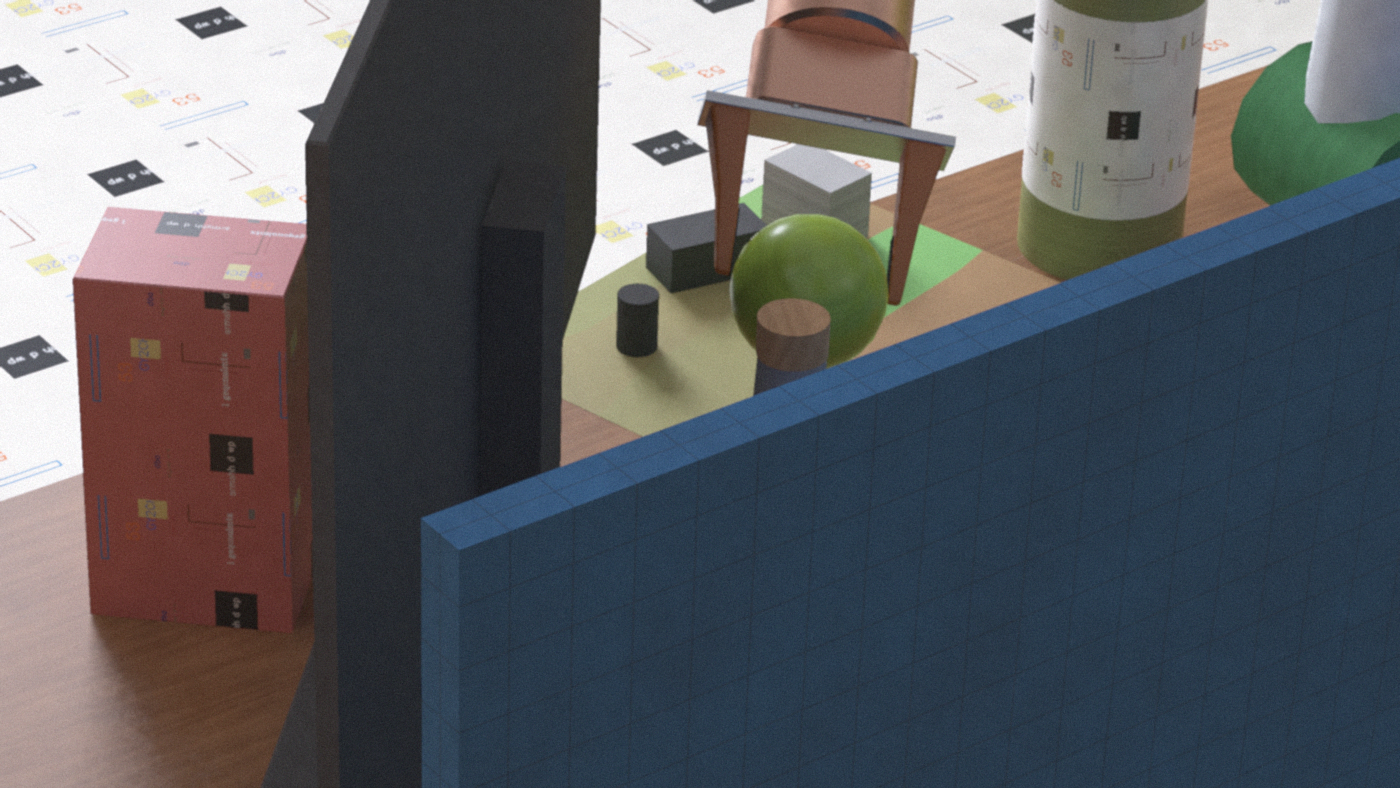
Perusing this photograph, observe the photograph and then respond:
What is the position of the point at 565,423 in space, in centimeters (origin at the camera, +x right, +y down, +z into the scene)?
(-6.7, 1.5, 207.3)

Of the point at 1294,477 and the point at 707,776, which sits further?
the point at 1294,477

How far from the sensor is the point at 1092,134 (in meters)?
2.16

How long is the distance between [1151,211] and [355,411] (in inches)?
32.82

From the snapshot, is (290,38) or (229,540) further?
(290,38)

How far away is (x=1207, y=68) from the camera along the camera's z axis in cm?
441.1

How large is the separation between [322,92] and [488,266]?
2648 mm

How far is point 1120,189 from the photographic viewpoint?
2174 mm

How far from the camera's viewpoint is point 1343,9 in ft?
6.40

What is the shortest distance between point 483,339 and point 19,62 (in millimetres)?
2724

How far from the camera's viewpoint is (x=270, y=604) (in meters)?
1.91

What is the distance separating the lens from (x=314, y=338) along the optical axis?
4.539ft

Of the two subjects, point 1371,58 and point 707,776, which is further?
point 1371,58

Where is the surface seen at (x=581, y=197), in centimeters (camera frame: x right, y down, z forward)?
(-5.6, -9.3, 198.3)

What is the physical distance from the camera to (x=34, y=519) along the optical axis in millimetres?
1986

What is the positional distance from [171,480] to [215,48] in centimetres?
254.7

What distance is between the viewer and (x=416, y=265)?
5.036 feet
